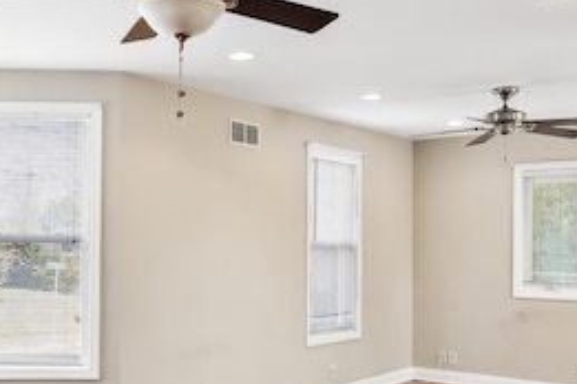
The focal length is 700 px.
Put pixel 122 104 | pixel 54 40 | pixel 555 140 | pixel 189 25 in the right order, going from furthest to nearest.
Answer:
pixel 555 140 > pixel 122 104 > pixel 54 40 > pixel 189 25

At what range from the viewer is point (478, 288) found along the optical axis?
7540 millimetres

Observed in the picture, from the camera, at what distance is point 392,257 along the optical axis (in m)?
7.54

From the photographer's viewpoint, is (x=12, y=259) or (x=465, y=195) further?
(x=465, y=195)

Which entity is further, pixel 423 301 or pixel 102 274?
pixel 423 301

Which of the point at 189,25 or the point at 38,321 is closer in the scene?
the point at 189,25

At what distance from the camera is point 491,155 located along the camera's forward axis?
758 centimetres

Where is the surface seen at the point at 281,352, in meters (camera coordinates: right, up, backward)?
(-0.08, -1.35, -5.83)

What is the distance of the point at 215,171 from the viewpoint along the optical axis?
17.2 ft

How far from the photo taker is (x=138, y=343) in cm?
446

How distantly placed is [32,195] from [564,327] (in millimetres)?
5222

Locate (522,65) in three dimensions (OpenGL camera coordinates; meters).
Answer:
(1.40, 0.77, -4.76)

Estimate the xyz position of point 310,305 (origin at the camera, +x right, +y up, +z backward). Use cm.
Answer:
(17, -103, -629)

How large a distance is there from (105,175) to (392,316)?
406 cm

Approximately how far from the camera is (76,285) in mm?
4375

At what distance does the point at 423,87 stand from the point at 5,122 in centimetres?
295

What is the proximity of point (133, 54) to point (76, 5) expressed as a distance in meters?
0.87

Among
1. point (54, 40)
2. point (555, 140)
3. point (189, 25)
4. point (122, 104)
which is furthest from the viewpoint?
point (555, 140)

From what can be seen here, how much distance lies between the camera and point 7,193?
4.28 meters

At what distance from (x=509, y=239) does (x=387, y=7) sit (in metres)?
4.42

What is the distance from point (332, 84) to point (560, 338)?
3.68 m

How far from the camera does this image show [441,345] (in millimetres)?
7698

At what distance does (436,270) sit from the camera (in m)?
7.78
